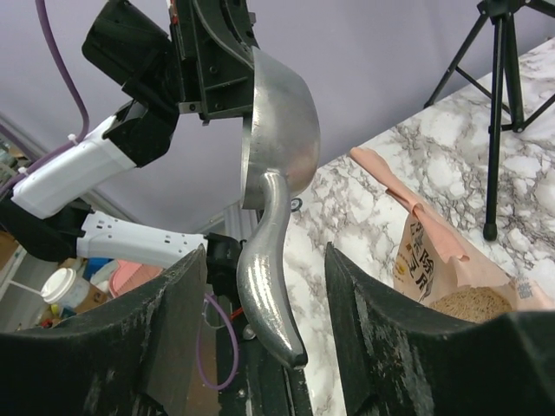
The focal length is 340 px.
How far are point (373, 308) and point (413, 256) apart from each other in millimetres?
300

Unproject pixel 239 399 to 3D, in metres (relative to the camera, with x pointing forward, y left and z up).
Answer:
(0.543, 0.064, -0.305)

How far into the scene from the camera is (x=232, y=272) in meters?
0.577

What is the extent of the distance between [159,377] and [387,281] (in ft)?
1.669

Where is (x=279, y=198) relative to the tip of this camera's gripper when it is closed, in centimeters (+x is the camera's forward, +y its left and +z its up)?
(0.7, -0.6, 2.5)

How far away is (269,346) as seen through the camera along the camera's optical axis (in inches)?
4.31

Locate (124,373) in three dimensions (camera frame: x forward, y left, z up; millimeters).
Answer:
(67, 31, -33)

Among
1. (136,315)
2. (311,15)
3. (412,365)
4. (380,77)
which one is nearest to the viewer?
(412,365)

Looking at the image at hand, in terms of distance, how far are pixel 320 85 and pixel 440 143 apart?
274mm

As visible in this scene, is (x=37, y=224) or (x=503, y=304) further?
(x=37, y=224)

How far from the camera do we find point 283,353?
10.5cm

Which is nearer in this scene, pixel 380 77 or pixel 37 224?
pixel 37 224

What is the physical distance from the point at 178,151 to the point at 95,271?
1.741ft

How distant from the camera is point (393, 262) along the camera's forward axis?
56.4cm

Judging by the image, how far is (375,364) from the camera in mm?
71

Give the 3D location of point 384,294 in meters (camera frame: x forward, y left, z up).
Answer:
(0.092, -0.028, -0.023)

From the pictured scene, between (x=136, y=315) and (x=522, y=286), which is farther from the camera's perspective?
(x=522, y=286)

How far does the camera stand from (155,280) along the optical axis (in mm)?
103

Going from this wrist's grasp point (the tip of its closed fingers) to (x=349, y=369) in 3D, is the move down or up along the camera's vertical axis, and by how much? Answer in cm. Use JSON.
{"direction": "down", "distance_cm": 2.7}

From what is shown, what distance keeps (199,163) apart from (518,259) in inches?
25.48

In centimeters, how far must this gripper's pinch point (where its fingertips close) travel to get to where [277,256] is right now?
2.0

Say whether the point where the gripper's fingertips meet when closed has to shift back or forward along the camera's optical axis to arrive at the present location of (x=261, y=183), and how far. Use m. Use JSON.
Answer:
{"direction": "forward", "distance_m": 0.022}

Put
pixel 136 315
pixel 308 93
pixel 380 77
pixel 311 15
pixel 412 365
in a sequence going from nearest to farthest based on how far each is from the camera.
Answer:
pixel 412 365
pixel 136 315
pixel 308 93
pixel 311 15
pixel 380 77

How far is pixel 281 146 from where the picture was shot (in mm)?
170

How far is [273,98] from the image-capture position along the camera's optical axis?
0.172 metres

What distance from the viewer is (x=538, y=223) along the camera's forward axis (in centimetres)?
48.4

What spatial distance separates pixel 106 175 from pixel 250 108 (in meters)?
0.263
